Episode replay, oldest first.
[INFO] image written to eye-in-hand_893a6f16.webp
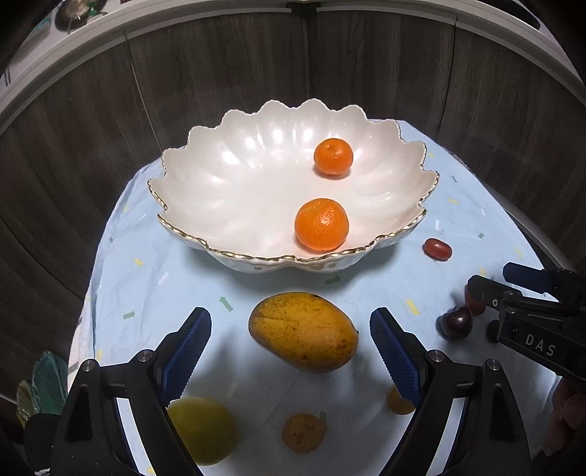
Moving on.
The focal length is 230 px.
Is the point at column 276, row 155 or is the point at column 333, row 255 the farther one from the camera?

It would be the point at column 276, row 155.

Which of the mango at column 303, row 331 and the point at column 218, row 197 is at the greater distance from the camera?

The point at column 218, row 197 is deeper.

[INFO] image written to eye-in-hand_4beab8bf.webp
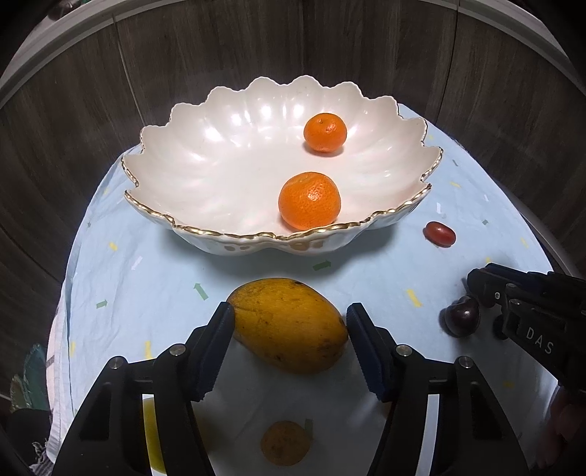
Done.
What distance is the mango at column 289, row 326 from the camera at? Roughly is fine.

About 10 cm from the camera.

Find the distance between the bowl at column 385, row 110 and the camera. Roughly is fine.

I'd say 21 cm.

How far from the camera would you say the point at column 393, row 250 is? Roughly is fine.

The depth is 16 cm.

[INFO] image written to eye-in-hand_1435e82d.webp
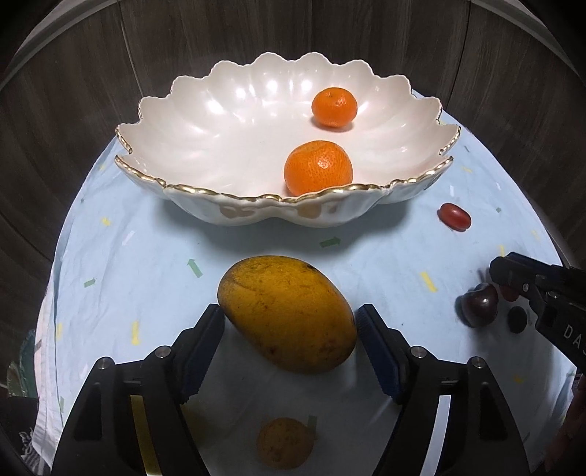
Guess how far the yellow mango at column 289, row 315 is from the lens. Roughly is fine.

It's about 9 cm away.

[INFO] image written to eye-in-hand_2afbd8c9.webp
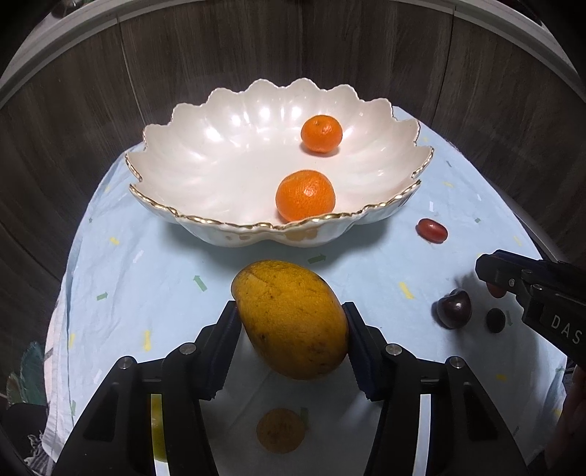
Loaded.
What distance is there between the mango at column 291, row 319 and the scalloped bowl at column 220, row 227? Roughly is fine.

Close to 5 cm.

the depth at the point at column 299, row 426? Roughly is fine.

The point at column 299, row 426 sits about 9 cm away.

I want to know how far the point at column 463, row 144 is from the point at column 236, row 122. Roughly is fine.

Looks like 43 cm.

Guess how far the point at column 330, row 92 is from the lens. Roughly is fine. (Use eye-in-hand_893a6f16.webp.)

It's about 49 cm away.

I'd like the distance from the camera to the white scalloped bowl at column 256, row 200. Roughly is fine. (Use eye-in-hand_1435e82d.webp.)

About 9 cm from the camera.

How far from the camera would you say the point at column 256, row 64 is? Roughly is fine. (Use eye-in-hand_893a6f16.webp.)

39 cm from the camera.

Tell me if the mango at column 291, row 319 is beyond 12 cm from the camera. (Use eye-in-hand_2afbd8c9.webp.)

Nope.

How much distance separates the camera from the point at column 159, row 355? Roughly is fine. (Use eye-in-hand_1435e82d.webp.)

7 cm, roughly.

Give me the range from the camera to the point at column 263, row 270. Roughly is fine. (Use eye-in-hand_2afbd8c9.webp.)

About 11 cm from the camera.

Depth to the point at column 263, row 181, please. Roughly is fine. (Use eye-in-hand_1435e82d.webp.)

It's about 16 cm away.

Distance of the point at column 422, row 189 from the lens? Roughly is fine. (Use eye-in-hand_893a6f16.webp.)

I'd say 17 cm.

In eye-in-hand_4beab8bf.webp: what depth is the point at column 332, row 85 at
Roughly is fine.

The depth is 46 cm.

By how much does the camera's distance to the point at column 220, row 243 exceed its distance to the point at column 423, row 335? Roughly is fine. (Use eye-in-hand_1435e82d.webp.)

Looks like 4 cm.

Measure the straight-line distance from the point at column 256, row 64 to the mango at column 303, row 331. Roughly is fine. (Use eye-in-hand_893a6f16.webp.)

Looks like 55 cm.

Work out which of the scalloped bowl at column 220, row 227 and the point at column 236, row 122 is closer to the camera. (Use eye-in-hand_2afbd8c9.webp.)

I'd say the scalloped bowl at column 220, row 227.

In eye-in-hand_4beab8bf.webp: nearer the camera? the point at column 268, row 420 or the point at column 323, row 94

The point at column 268, row 420.

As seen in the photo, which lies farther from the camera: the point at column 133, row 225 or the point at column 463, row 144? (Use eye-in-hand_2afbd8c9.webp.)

The point at column 463, row 144.

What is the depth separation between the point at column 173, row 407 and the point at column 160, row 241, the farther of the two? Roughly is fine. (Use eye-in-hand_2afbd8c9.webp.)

Around 13 cm, I think.

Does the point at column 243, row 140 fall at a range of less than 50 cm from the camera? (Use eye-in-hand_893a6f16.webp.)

Yep.

